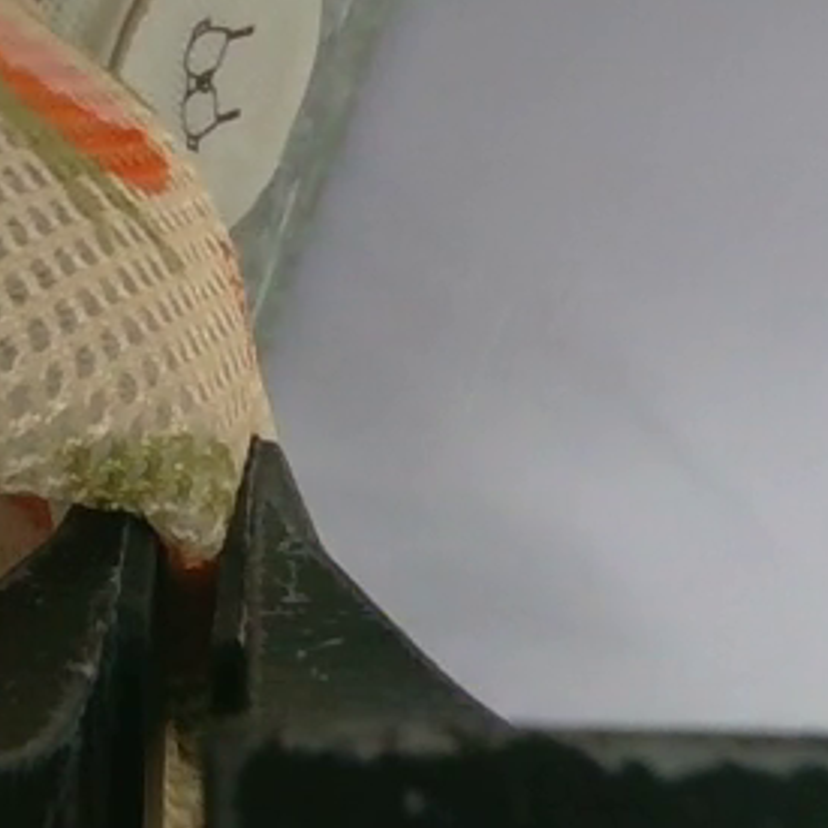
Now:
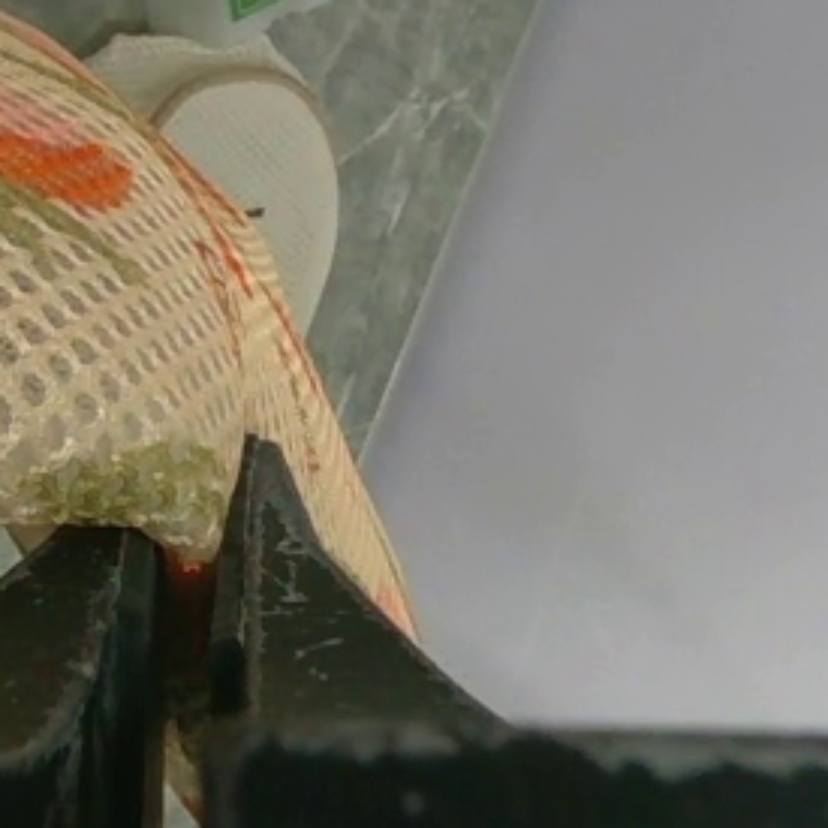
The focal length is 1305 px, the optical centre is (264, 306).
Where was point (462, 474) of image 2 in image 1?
[392, 270]
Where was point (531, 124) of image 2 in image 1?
out of view
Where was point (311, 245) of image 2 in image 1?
[292, 63]
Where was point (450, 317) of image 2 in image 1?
[376, 111]
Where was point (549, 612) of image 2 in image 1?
[481, 404]
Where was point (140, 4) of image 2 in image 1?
out of view
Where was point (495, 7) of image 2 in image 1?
out of view
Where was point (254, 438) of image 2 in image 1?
on the gripper
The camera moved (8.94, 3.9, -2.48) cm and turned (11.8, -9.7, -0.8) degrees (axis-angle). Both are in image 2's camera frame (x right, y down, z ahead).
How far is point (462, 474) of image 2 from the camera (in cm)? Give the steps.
In image 1: (392, 270)
Lens distortion: small
With the camera's turn undone = (392, 270) rotated by (-11.8, 9.7, 0.8) degrees = (624, 549)
Disparity in x = 624 - 462 = 162 px
Pixels from centre = 624 - 264 = 360 px
Depth = (focal length * move right - pixels from centre * move ahead) / disparity = (1305 * 8.94 - 360 * (-2.48)) / 162 = (11666.7 - (-892.8)) / 162 = 12559.5 / 162 = 77.5 cm
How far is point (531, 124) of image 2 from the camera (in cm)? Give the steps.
In image 1: out of view, so can't triangulate
Depth by eye: about 83.3 cm
